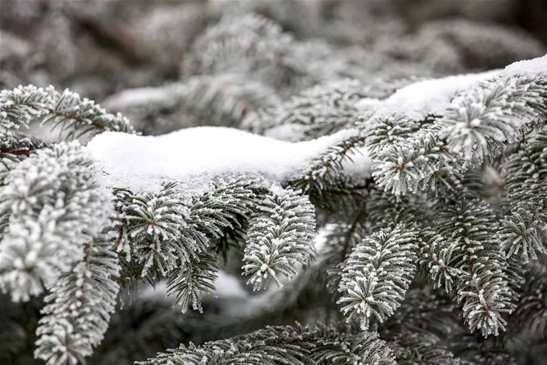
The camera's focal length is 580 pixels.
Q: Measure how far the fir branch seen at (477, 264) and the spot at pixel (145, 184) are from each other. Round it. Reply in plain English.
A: In the real scene, the fir branch seen at (477, 264) and the spot at pixel (145, 184) are separated by 0.22 m, point to point.
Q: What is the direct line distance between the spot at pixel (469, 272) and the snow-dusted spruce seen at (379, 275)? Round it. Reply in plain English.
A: The spot at pixel (469, 272) and the snow-dusted spruce seen at (379, 275) are 0.06 m apart.
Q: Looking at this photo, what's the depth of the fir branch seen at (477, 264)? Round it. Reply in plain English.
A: The z-distance from the camera to the fir branch seen at (477, 264) is 0.37 m.
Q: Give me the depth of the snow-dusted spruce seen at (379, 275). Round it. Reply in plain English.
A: Looking through the camera, the snow-dusted spruce seen at (379, 275) is about 0.36 m away.
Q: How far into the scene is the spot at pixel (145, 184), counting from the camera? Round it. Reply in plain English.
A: The picture puts the spot at pixel (145, 184) at a depth of 0.38 m.
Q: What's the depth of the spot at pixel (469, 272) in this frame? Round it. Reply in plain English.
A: The spot at pixel (469, 272) has a depth from the camera of 0.37 m.
